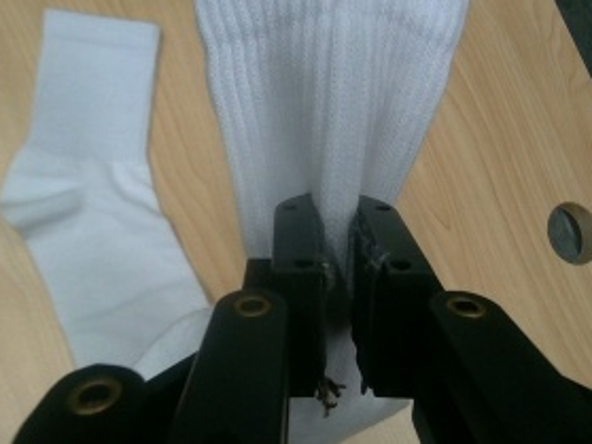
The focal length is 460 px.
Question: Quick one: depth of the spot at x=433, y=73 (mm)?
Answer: ~120 millimetres

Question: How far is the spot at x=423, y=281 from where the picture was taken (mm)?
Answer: ~77 millimetres

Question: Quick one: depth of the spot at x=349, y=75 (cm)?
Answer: ~10 centimetres

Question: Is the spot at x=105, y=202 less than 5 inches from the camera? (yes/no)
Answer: No

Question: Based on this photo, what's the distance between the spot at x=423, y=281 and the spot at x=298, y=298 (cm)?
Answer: ~2 centimetres

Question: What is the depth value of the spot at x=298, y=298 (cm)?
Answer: ~8 centimetres

